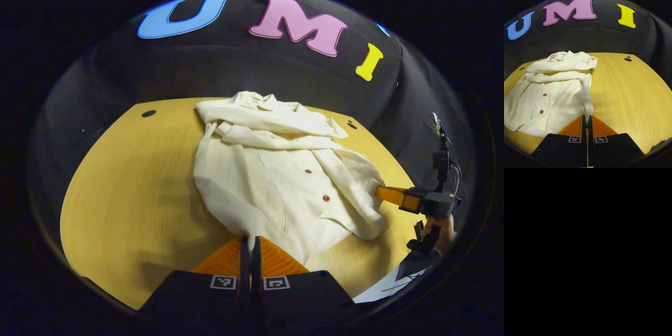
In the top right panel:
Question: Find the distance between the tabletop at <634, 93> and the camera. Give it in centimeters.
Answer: The camera is 23.6 cm from the tabletop at <634, 93>.

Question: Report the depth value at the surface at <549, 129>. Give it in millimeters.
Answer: Approximately 139 mm.

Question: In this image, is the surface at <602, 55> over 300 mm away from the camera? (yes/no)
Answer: yes

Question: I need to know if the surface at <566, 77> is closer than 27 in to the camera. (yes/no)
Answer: yes

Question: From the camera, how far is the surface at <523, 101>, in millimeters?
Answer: Close to 208 mm.

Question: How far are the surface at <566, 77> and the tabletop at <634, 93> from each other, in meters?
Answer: My estimate is 0.275 m.

